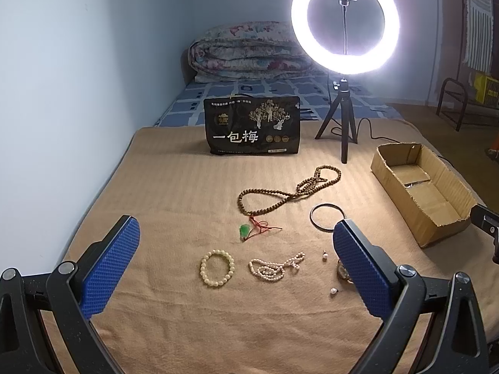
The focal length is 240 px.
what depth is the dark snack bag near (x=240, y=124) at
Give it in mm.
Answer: It's about 576 millimeters away.
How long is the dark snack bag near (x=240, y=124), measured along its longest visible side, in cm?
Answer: It's about 23.3 centimeters long.
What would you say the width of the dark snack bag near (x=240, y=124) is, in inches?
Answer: I'd say 5.6 inches.
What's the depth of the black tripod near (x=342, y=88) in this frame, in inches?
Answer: Roughly 20.4 inches from the viewpoint.
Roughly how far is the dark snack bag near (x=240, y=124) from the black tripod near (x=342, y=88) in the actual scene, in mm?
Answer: Looks like 271 millimeters.
